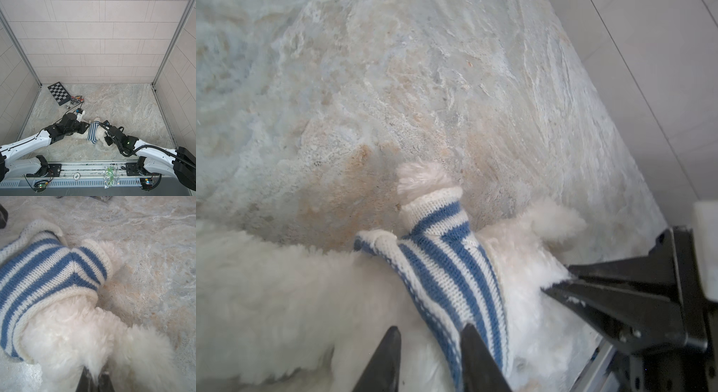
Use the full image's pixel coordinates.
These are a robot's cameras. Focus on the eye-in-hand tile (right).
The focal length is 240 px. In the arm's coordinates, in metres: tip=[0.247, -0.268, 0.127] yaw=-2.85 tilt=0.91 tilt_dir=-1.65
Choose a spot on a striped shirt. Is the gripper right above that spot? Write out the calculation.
Striped shirt: pixel (444, 269)
Going straight down, the gripper lands at: (364, 316)
Gap right in the image ≈ 0.024 m
Gap up in the image ≈ 0.027 m
Image right, in the arm's axes = (cos(yaw), sin(yaw)) = (cos(-2.85), sin(-2.85)) = (-0.958, -0.287)
Image up, in the arm's axes = (-sin(yaw), cos(yaw)) = (0.287, -0.958)
Move = gap right · image right + gap up · image up = 0.024 · (-0.958, -0.287) + 0.027 · (0.287, -0.958) = (-0.015, -0.033) m
Goal = tip + move = (0.247, -0.268) + (-0.015, -0.033) = (0.232, -0.301) m
Distance to move = √((-0.015)² + (-0.033)²) = 0.036 m
Lined up (within 0.02 m)? 0.036 ≥ 0.02, so no
